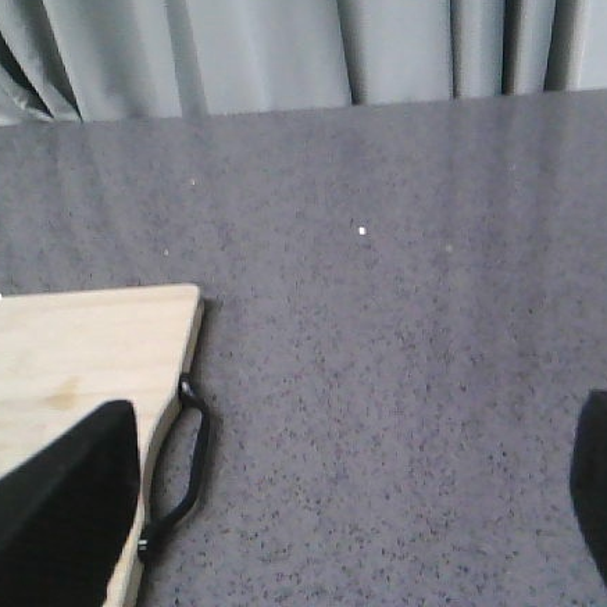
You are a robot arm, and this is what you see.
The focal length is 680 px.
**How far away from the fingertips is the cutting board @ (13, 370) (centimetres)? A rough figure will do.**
36

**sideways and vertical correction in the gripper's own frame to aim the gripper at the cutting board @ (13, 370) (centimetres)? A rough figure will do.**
left by 21, down by 14

